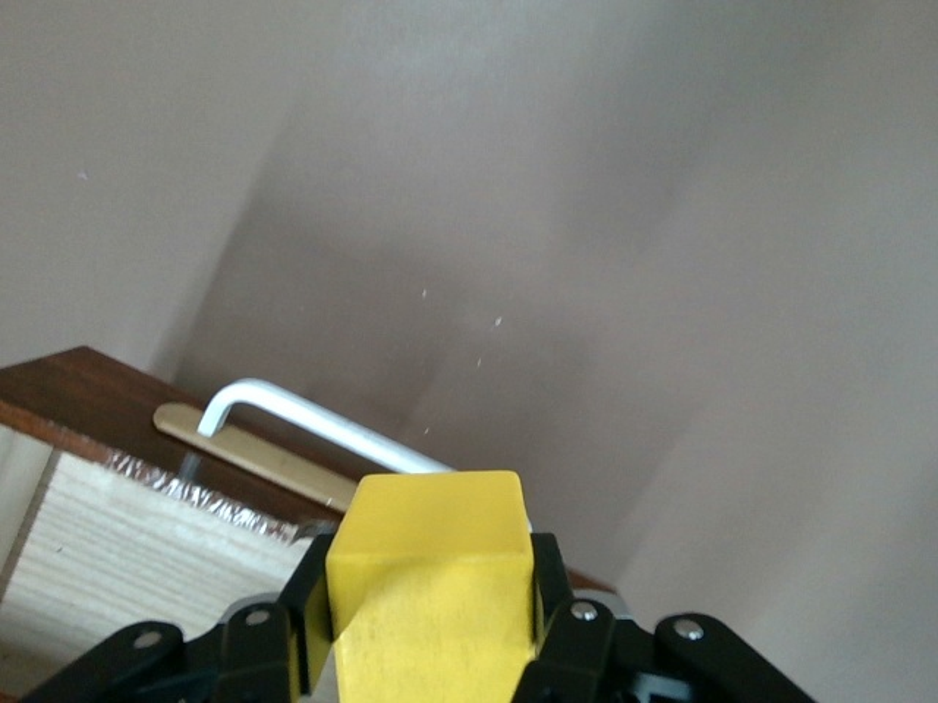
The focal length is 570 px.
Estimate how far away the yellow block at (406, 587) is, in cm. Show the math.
True span ≈ 4.8 cm
Opposite edges: (329, 587), (531, 587)
Span in pixels = 531 - 329 = 202 px
Depth = focal length × true span / span in pixels = 570 × 4.8 / 202 = 13.5 cm
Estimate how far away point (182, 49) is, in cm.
35.2
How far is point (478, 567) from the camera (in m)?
0.133
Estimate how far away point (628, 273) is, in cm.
39.5
